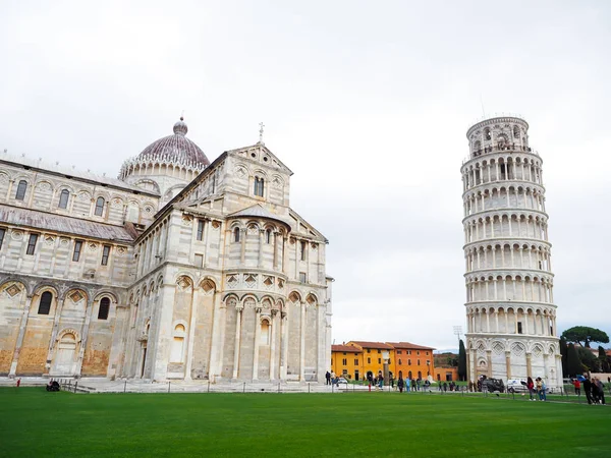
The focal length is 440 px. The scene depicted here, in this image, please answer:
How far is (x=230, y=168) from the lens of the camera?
33.5 m

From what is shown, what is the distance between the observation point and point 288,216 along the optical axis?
35.9 meters

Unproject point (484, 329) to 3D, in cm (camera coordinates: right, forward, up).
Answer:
(2156, 5259, -1210)

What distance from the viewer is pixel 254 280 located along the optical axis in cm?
3000

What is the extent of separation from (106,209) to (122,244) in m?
8.00

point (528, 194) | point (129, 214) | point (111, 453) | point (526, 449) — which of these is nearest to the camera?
point (111, 453)

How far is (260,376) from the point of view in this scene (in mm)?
28984

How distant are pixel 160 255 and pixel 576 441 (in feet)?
89.0

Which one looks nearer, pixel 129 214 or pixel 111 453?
pixel 111 453

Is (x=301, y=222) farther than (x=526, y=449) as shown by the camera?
Yes

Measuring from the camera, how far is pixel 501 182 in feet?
181

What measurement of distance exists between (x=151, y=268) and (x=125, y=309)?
261 inches

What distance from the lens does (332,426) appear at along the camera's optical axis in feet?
36.2

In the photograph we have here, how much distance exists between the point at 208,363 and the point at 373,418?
18.0m

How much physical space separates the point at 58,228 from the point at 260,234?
60.1 ft

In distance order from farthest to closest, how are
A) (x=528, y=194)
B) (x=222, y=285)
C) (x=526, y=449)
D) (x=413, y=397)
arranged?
(x=528, y=194) → (x=222, y=285) → (x=413, y=397) → (x=526, y=449)

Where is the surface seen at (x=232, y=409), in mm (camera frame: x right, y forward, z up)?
(-2453, 14688, -6090)

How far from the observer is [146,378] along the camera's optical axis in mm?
27953

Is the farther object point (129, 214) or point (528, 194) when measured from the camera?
point (528, 194)

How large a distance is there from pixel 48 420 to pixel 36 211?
3582 centimetres

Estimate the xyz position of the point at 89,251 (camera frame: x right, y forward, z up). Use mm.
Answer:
(-18397, 37062, -1948)

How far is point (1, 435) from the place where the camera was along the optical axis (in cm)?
873

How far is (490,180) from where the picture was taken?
2233 inches
